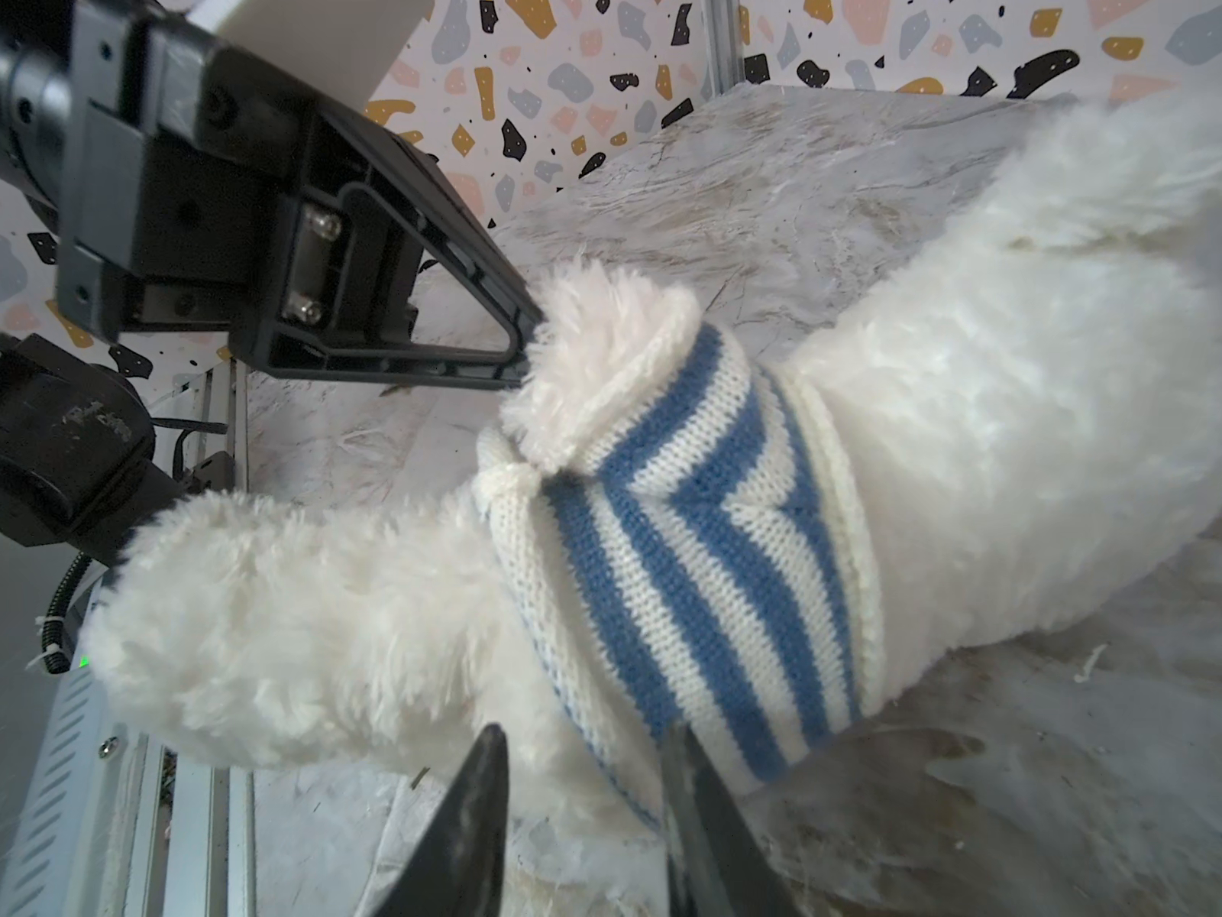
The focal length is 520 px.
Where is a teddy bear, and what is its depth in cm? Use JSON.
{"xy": [725, 536], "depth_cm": 10.2}
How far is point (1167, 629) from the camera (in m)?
0.178
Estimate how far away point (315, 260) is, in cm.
13.3
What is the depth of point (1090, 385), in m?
0.114
